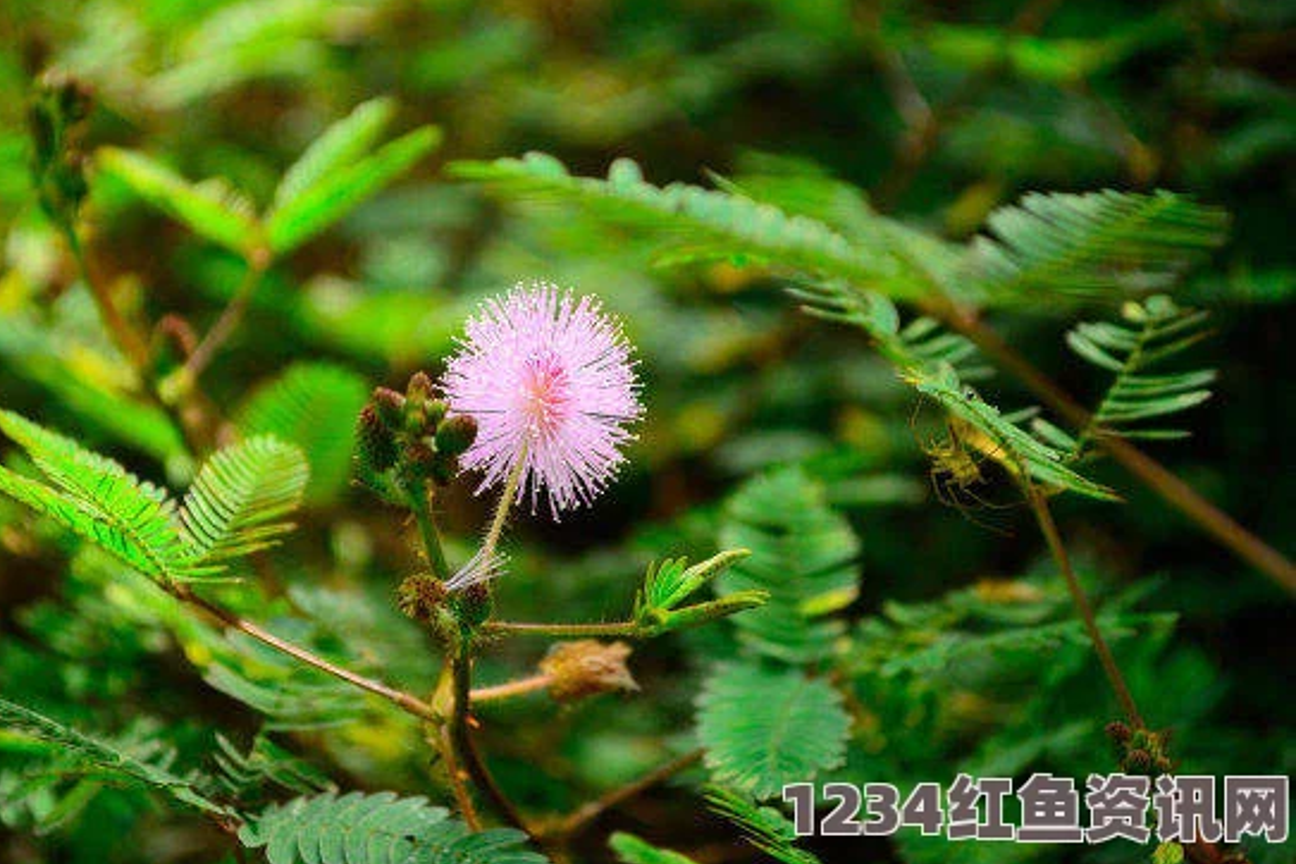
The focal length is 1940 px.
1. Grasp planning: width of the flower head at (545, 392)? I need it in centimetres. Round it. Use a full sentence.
The flower head at (545, 392) has a width of 2 cm.
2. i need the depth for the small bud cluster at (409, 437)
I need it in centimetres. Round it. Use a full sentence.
The estimated depth of the small bud cluster at (409, 437) from the camera is 19 cm.
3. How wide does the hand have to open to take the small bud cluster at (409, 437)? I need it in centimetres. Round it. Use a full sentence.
Edge to edge, the small bud cluster at (409, 437) spans 1 cm.
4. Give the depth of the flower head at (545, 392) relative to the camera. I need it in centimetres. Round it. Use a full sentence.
In camera coordinates, the flower head at (545, 392) has a depth of 20 cm.
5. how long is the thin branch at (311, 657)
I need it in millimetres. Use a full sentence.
The physical length of the thin branch at (311, 657) comes to roughly 30 mm.
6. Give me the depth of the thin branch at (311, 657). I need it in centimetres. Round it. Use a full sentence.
Measured from the camera, the thin branch at (311, 657) is 19 cm away.
